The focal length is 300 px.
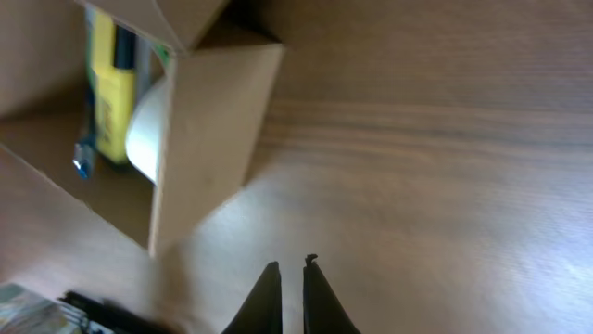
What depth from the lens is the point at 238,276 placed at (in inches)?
12.85

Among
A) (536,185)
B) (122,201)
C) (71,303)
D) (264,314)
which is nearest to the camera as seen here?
(264,314)

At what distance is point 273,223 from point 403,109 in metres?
0.150

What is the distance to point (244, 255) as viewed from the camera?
12.20 inches

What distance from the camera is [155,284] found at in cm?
41.5

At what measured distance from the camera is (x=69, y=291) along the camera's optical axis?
0.570 metres

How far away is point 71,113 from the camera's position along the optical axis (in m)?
0.270

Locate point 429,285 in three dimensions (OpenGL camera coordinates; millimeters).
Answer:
(104, -91, -230)

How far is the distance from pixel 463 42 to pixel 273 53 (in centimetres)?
11.4

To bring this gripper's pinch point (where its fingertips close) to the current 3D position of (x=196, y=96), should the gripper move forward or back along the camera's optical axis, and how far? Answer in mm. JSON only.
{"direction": "forward", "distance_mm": 54}

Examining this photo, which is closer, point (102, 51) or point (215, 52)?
point (215, 52)

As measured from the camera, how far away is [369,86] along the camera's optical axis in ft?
0.636

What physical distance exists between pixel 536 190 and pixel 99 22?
0.281m

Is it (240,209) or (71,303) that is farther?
(71,303)

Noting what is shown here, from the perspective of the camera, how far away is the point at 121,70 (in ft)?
0.635

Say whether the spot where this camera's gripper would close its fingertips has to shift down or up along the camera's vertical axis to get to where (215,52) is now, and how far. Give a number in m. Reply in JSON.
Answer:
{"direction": "up", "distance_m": 0.090}

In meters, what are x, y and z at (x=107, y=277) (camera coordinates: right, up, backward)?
(-0.298, -0.178, -0.475)

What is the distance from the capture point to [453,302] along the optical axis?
0.227 metres

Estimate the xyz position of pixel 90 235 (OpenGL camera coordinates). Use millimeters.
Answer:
(-302, -102, -443)

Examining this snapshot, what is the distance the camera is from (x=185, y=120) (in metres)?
0.150

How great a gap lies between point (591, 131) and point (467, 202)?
7.1 cm

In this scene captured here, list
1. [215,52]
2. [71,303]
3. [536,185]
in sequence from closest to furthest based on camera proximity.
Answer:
1. [215,52]
2. [536,185]
3. [71,303]

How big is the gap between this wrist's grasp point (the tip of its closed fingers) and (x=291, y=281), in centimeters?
21.4

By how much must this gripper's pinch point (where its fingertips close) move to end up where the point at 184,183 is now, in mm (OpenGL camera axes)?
(-65, 25, -84)

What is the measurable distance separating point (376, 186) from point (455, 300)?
0.107 meters

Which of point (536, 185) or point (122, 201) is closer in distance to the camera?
point (536, 185)

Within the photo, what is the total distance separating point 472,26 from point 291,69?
11.0 centimetres
